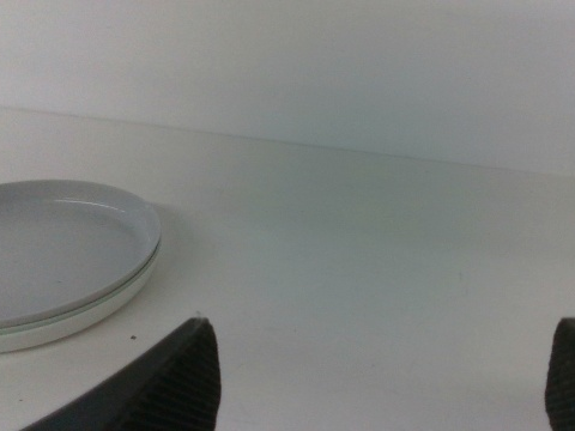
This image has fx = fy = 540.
In order to align with the white bowl at (56, 332), should the arm translate left or right?
Answer: left
How far laterally do the gripper fingers have to travel to be aligned with the pale mint green bowl at (110, 304) in mm? No need to be exact. Leave out the unit. Use signs: + is right.
Answer: -167
In the direction the fingers point, how far is the white bowl at (56, 332) ahead of the jaws in mm? No need to be exact. Leave out the unit.
Answer: 184
Along the line the hand is pointing, how far ahead of the fingertips does the pale mint green bowl at (110, 304) lie in mm? No need to be exact. Leave out the unit.
Answer: 211
